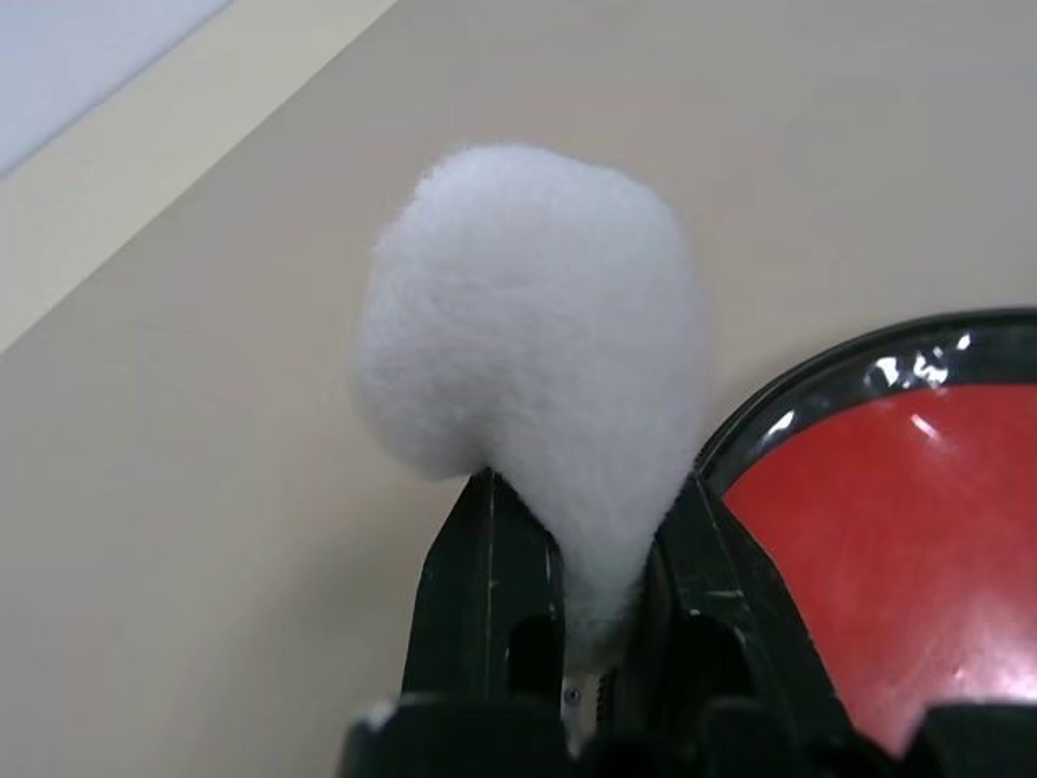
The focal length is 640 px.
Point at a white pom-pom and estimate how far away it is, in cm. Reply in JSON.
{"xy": [537, 341], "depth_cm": 6.6}
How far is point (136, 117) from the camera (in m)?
0.409
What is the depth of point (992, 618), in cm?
12.8
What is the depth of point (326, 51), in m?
0.409
